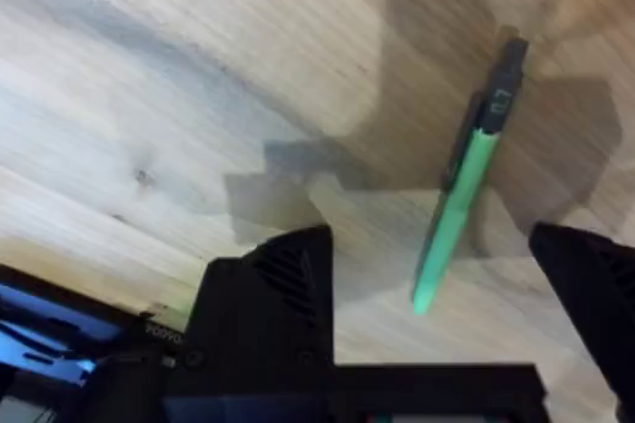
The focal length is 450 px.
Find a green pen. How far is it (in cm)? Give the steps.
Position in the image: (464, 192)
Opposite edges: (448, 167), (482, 181)
Size in the image = √((482 - 448)² + (181 - 167)²) = 37 px
Physical size ≈ 1.5 cm
Distance = focal length × physical size / size in the image = 450 × 1.5 / 37 = 18.2 cm
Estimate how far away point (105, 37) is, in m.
0.149
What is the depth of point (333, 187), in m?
0.192
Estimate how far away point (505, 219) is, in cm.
20.7
